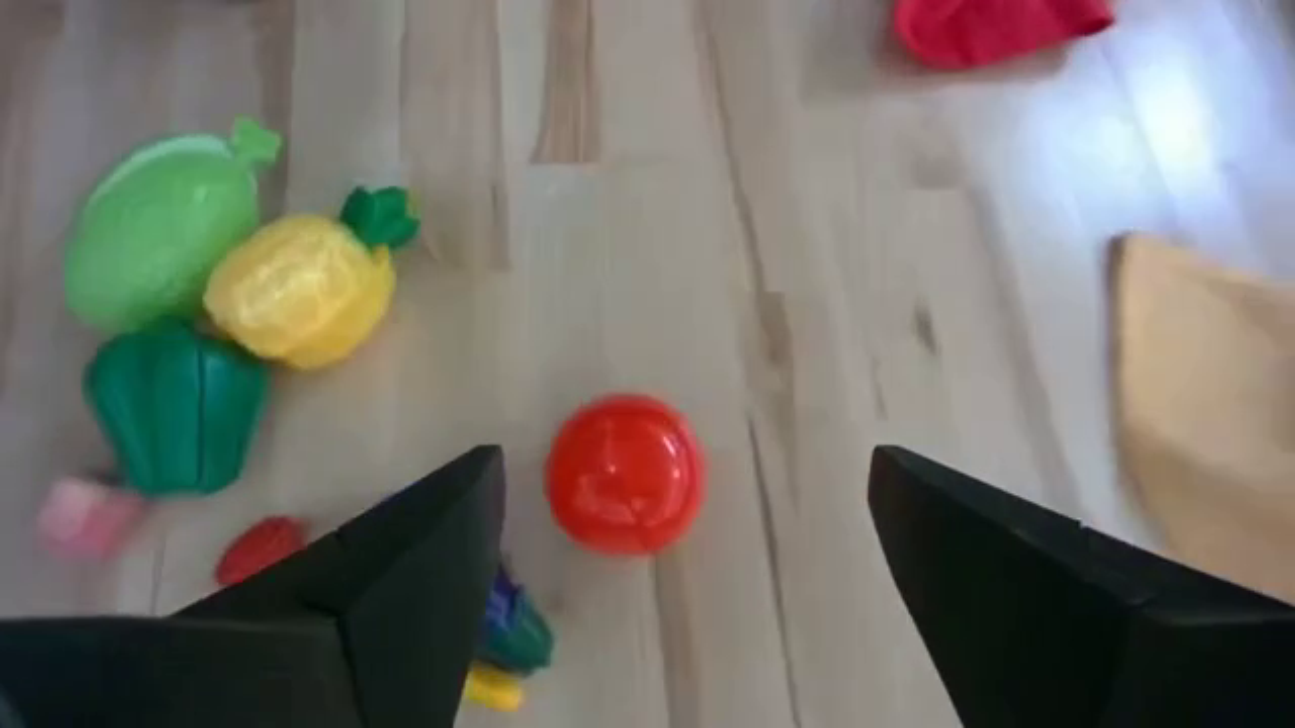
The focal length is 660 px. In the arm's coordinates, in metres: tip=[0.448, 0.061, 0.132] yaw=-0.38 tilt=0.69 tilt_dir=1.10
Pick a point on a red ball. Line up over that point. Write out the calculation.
Red ball: at (622, 472)
Going straight down, the gripper lands at: (648, 526)
Gap right in the picture ≈ -0.009 m
Gap up in the picture ≈ 0.016 m
Picture right, in the arm's axes = (cos(yaw), sin(yaw)) = (cos(-0.38), sin(-0.38)) = (0.929, -0.371)
Picture up, in the arm's axes = (-sin(yaw), cos(yaw)) = (0.371, 0.929)
Move = gap right × picture right + gap up × picture up = -0.009 × (0.929, -0.371) + 0.016 × (0.371, 0.929) = (-0.002, 0.018) m
Target = tip + move = (0.448, 0.061) + (-0.002, 0.018) = (0.446, 0.079) m
Distance to move = √((-0.002)² + 0.018²) = 0.018 m
Already lined up (within 0.02 m)? 0.018 < 0.02, so yes
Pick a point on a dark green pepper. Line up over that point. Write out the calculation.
Dark green pepper: at (175, 405)
Going straight down, the gripper lands at: (648, 526)
Gap right in the picture ≈ -0.143 m
Gap up in the picture ≈ 0.032 m
Picture right, in the arm's axes = (cos(yaw), sin(yaw)) = (cos(-0.38), sin(-0.38)) = (0.929, -0.371)
Picture up, in the arm's axes = (-sin(yaw), cos(yaw)) = (0.371, 0.929)
Move = gap right × picture right + gap up × picture up = -0.143 × (0.929, -0.371) + 0.032 × (0.371, 0.929) = (-0.121, 0.083) m
Target = tip + move = (0.448, 0.061) + (-0.121, 0.083) = (0.327, 0.144) m
Distance to move = √((-0.121)² + 0.083²) = 0.147 m
Already lined up (within 0.02 m)? 0.147 ≥ 0.02, so no
